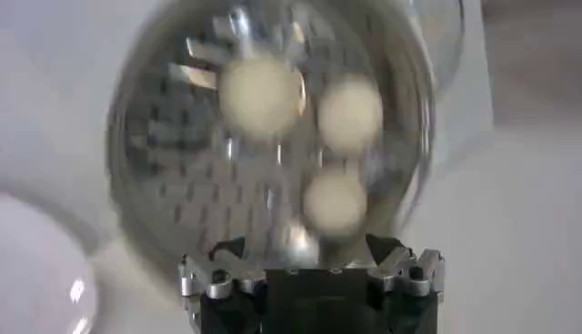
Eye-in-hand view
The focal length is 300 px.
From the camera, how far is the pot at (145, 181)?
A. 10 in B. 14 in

A. 10 in

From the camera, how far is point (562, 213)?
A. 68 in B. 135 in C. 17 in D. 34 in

C. 17 in

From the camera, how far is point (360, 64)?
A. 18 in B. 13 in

B. 13 in

